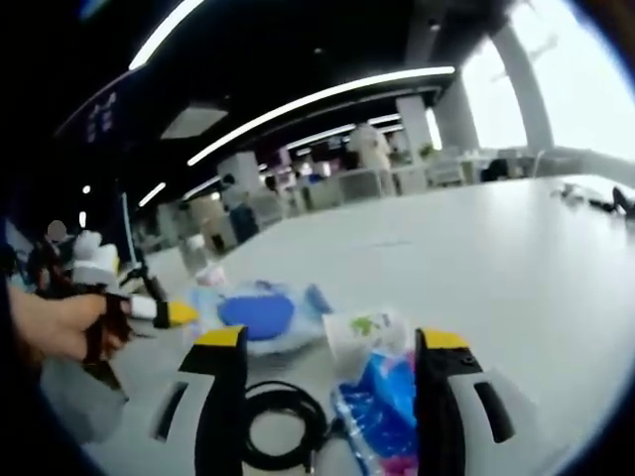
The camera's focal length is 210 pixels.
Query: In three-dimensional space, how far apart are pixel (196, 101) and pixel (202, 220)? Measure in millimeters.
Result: Around 3099 millimeters
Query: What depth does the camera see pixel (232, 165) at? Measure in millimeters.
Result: Around 4661 millimeters
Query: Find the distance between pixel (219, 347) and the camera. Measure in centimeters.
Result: Around 7.5 centimeters
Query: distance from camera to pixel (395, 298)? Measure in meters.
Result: Around 0.311 meters
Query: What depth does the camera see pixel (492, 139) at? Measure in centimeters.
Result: Around 250.8 centimeters
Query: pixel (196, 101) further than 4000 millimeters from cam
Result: No
